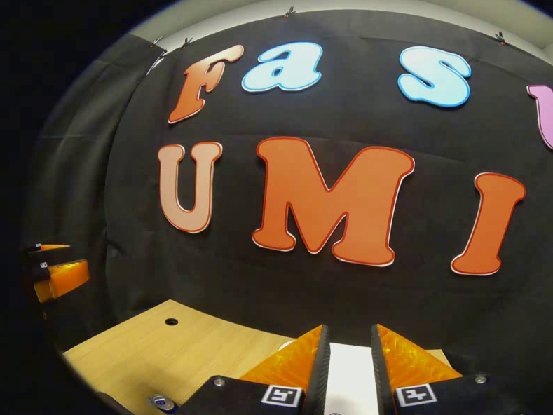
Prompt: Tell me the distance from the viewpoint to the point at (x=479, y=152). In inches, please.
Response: Estimated at 12.9 in.

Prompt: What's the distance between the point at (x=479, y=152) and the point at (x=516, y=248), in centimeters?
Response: Best guess: 30.1 cm.

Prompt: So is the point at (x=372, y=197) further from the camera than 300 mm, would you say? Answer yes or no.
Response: yes

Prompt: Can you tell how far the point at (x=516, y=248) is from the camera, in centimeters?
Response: About 30.2 cm.

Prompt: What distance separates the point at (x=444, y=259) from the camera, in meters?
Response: I'd estimate 0.398 m.

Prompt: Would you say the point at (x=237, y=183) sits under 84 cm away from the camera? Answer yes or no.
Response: yes

